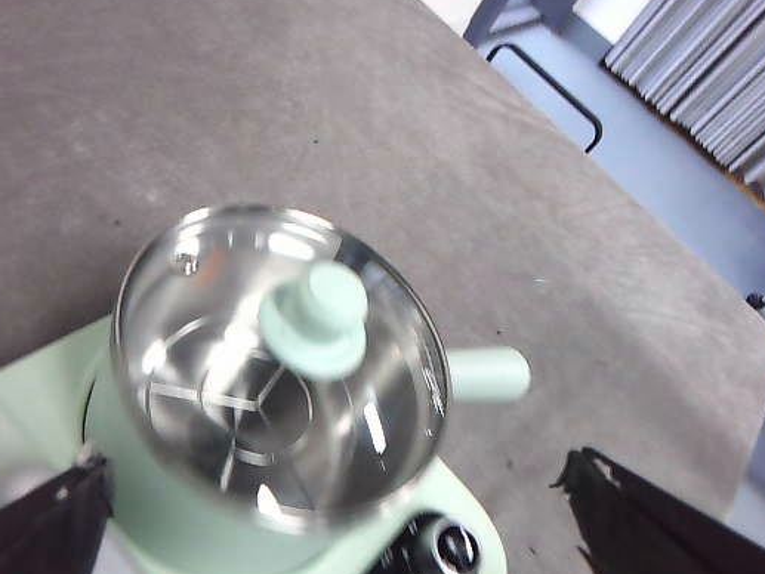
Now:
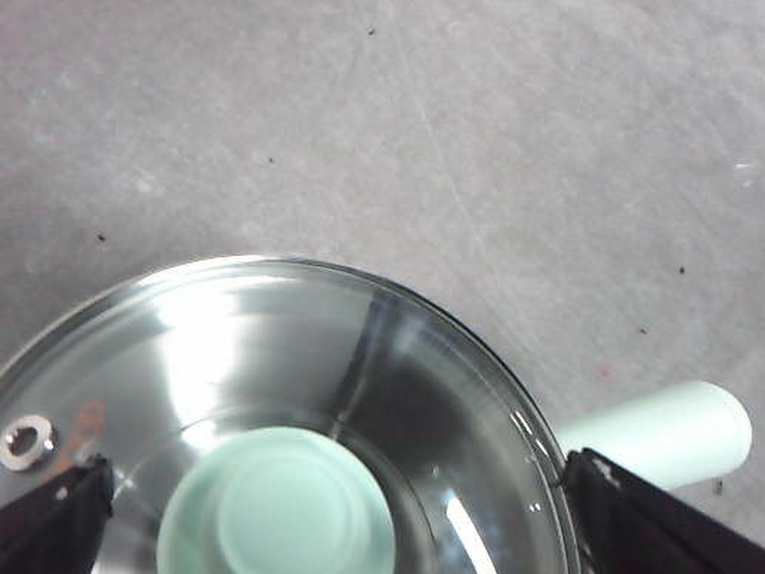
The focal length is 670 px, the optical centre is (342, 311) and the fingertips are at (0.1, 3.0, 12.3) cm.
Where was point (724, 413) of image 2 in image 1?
[517, 363]
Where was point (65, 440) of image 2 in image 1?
[202, 269]
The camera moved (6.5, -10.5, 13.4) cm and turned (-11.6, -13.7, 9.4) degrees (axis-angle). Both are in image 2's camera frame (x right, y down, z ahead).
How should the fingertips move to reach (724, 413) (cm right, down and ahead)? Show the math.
Same point in image 1: (517, 363)
Lens distortion: small
Corrected for the turn = (517, 363) rotated by (11.6, 13.7, -9.4) degrees = (701, 178)
Disparity in y = 178 − 413 = -235 px
Pixels from centre = 178 − 311 = -133 px
Depth = (focal length × move down − pixels from centre × move ahead) / disparity = (670 × (-10.5) − (-133) × 13.4) / (-235) = (-7035 − (-1782.2)) / (-235) = -5252.8 / (-235) = 22.4 cm
Right of the camera ≈ 12.6 cm
Down from the camera ≈ 3.4 cm
Offset = (right, down, depth) − fingertips = (12.6, 3.4, 22.4) − (0.1, 3.0, 12.3) = (12.5, 0.4, 10.1) cm
Would closing now pinch that exact spot? no
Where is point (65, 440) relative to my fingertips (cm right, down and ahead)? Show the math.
Same point in image 1: (202, 269)
Lens distortion: small
Corrected for the turn = (202, 269) rotated by (11.6, 13.7, -9.4) degrees = (346, 142)
Disparity in y = 142 − 440 = -298 px
Pixels from centre = 142 − 311 = -169 px
Depth = (focal length × move down − pixels from centre × move ahead) / disparity = (670 × (-10.5) − (-169) × 13.4) / (-298) = (-7035 − (-2264.6)) / (-298) = -4770.4 / (-298) = 16.0 cm
Right of the camera = (x − centre x) × depth / focal length = (65 − 342) × 16.0 / 670 = -6.6 cm
Down from the camera = (y − centre y) × depth / focal length = (440 − 311) × 16.0 / 670 = 3.1 cm
Offset = (right, down, depth) − fingertips = (-6.6, 3.1, 16.0) − (0.1, 3.0, 12.3) = (-6.7, 0.1, 3.7) cm
Would closing now pinch that exact spot? no
